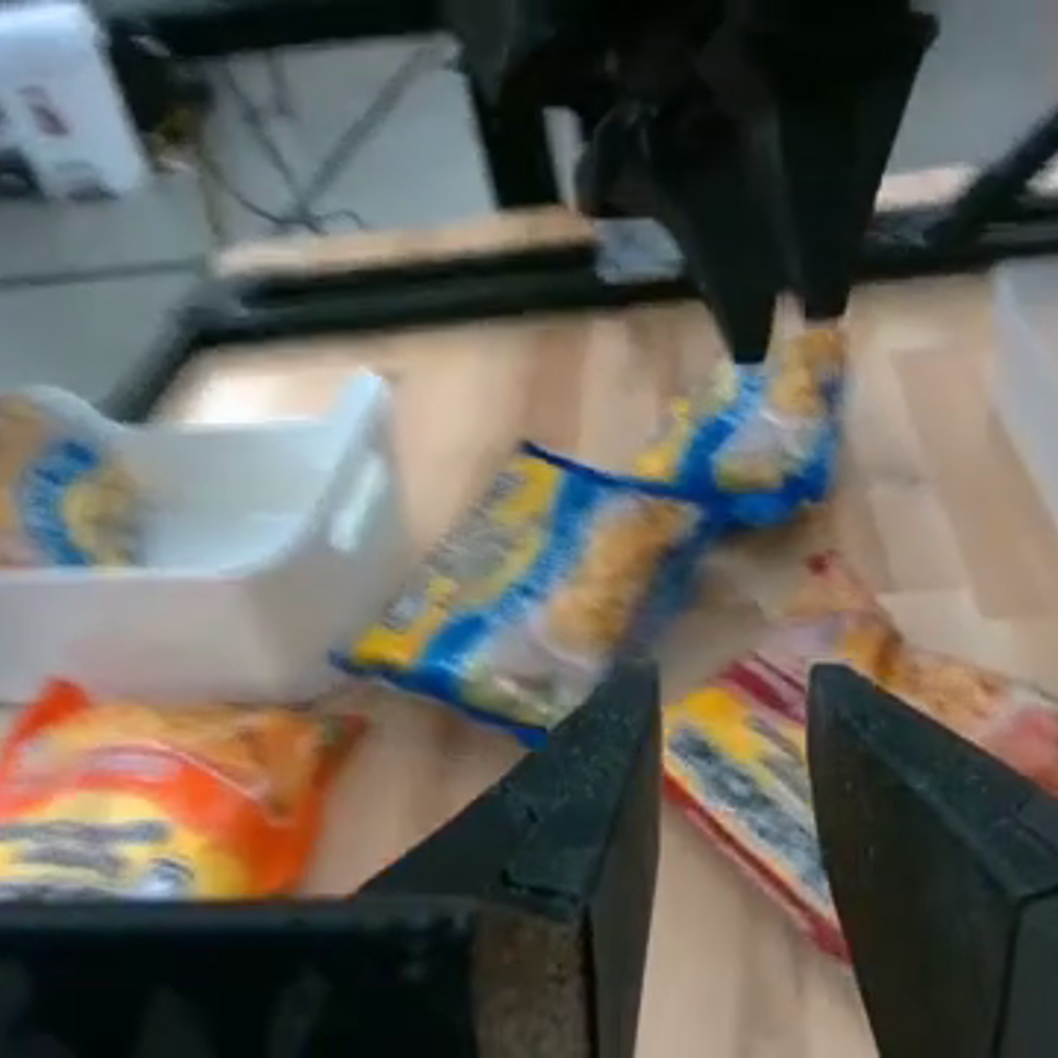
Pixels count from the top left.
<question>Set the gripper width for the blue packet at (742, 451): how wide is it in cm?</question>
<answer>8.9 centimeters, roughly.</answer>
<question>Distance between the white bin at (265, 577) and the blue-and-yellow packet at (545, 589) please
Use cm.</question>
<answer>Looks like 10.4 centimeters.</answer>
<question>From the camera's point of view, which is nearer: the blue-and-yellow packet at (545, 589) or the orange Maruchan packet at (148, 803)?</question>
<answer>Going with the orange Maruchan packet.</answer>
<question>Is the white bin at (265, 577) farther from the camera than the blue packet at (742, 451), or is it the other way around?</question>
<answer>Looks like the blue packet.</answer>
